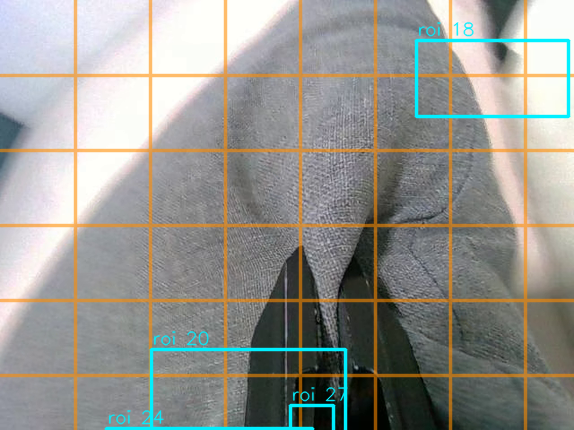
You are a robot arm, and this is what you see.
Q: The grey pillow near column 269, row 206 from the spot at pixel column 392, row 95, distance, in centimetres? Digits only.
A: 5.1
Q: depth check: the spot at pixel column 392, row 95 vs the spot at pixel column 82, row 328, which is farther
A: spot at pixel column 82, row 328
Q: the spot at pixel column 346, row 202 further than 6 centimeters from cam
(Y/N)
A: Y
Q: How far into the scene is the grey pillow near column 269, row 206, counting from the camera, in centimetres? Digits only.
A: 12.0
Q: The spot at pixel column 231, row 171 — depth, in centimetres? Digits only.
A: 14.0
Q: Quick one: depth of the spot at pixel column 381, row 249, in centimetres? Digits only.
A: 9.7
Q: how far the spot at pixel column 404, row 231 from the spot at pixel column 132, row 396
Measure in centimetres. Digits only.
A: 10.6
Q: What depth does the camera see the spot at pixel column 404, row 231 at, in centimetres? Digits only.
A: 9.9
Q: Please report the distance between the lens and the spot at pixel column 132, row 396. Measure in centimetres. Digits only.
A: 12.5
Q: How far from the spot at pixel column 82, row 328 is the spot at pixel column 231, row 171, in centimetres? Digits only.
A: 10.3
